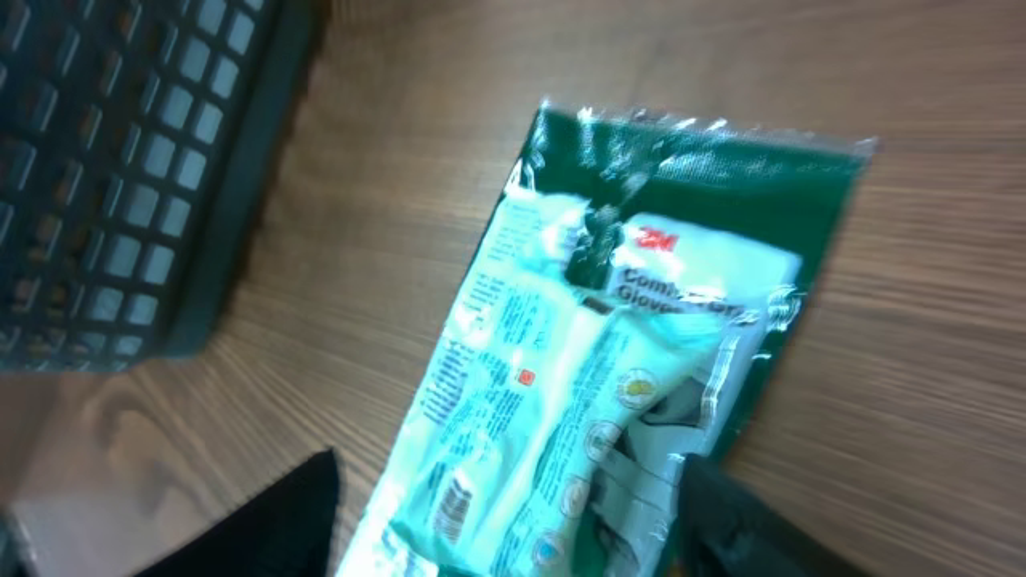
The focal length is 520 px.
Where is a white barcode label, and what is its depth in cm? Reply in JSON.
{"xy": [451, 515], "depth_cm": 18.7}
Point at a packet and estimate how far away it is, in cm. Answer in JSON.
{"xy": [670, 210], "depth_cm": 19.8}
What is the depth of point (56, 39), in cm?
29.4
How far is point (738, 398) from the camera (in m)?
0.171
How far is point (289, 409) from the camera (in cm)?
32.3
